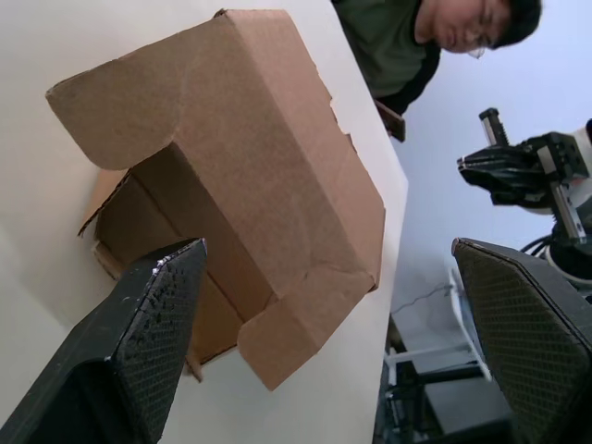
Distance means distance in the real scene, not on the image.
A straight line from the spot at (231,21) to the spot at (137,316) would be 0.089 m long.
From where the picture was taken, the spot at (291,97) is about 0.129 m away.
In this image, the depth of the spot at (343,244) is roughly 0.132 m.
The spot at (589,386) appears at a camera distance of 0.056 m.
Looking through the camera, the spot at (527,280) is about 0.070 m away.
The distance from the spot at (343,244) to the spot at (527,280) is 0.068 m.
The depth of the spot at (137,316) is 0.062 m.
